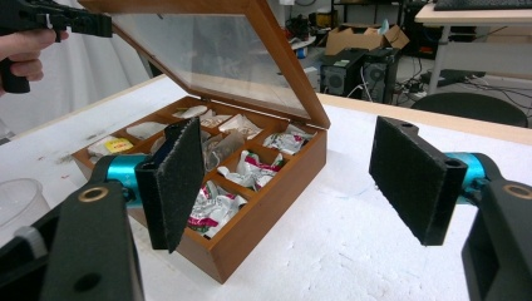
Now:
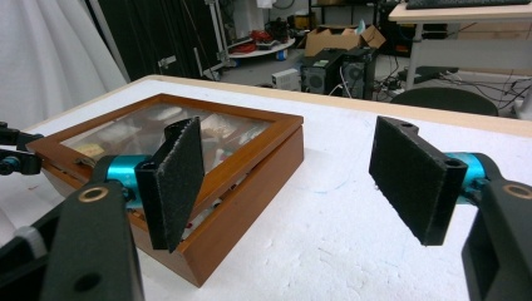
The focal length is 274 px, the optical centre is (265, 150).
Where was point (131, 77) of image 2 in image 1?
[153, 71]
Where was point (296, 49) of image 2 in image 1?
[316, 47]
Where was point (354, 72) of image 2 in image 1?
[375, 73]
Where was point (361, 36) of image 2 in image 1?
[385, 37]
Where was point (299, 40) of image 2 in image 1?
[319, 38]
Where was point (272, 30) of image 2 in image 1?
[293, 27]
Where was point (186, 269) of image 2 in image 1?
[211, 265]
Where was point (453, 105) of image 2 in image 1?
[479, 112]
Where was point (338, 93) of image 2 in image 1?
[357, 94]
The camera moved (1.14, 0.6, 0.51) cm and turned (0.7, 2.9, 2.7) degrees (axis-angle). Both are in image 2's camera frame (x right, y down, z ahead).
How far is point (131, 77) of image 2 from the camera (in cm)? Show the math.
Match in image 1: (153, 71)
Lens distortion: small
With the camera's turn undone = (153, 71) rotated by (-0.7, -2.9, -2.7) degrees = (133, 79)
Shift in x = 133 − 131 = 2 px, too small to triangulate
Estimated depth ≈ 188.9 cm
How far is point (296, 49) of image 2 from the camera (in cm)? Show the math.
Match in image 1: (316, 47)
Lens distortion: small
With the camera's turn undone = (316, 47) rotated by (-0.7, -2.9, -2.7) degrees = (297, 50)
Shift in x = 297 − 296 = 1 px, too small to triangulate
Estimated depth ≈ 321.4 cm
